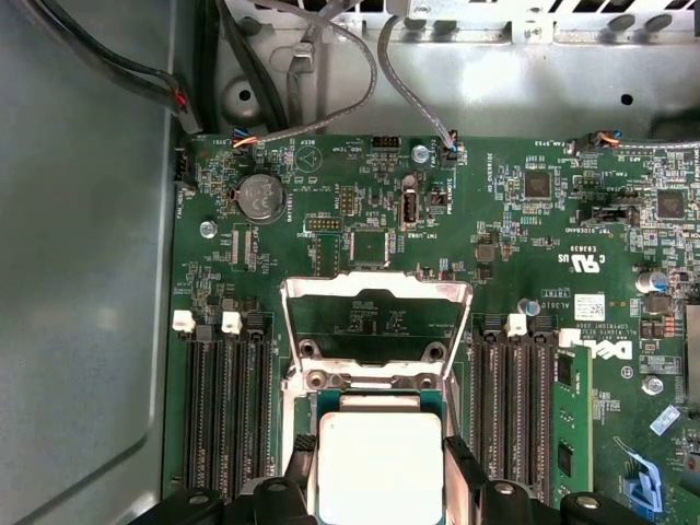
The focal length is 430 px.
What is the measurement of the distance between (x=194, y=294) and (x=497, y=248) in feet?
0.447

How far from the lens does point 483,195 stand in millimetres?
192

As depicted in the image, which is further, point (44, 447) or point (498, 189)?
point (498, 189)

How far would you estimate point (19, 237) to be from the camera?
11.2 centimetres

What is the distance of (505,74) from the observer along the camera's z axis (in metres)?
0.209

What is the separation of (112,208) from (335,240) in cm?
8.8

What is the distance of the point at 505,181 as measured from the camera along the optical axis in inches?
7.55

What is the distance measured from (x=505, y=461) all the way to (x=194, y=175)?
184 millimetres

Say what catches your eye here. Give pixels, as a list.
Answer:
- cpu cover [378, 288]

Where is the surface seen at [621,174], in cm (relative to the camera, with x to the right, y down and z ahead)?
(12.0, -4.1, 19.0)

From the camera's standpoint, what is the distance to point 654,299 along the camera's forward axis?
0.182 meters

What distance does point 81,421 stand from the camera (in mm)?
138

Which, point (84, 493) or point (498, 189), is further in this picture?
point (498, 189)

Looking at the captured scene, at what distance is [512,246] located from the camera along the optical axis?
190 millimetres

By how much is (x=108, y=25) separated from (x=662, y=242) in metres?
0.237

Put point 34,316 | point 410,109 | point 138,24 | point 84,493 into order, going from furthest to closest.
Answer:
point 410,109 → point 138,24 → point 84,493 → point 34,316

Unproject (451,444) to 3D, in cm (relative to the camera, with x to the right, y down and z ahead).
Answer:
(3.2, 5.7, 13.9)

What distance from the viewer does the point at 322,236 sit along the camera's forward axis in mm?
193
